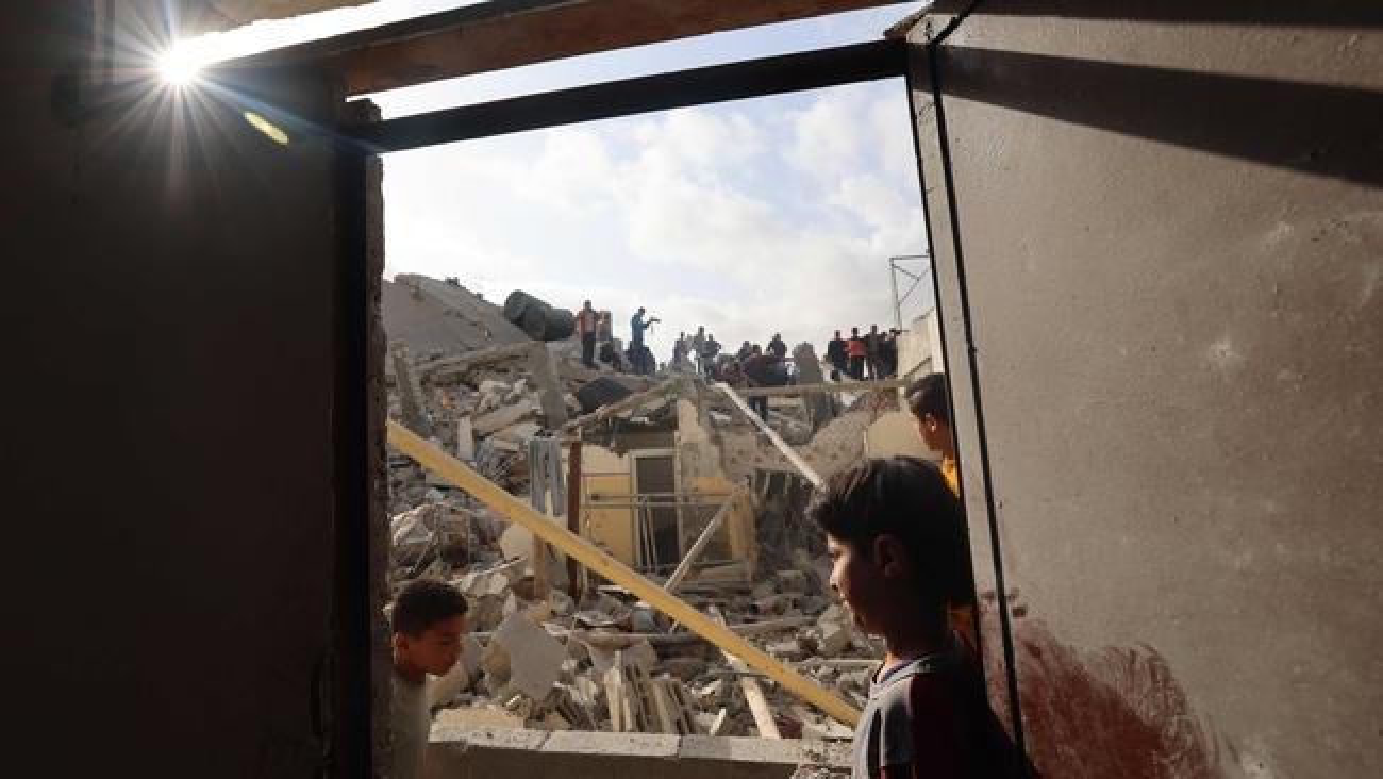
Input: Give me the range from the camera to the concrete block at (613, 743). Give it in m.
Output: I'd estimate 2.401 m.
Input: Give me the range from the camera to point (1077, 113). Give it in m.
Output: I'd estimate 0.945 m.
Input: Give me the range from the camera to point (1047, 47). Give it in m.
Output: I'd estimate 0.963 m.
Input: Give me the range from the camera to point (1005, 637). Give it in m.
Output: I'd estimate 1.045 m.
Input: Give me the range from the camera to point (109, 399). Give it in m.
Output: I'd estimate 0.981 m.
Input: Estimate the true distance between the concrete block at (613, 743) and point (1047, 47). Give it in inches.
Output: My estimate is 82.0 in.
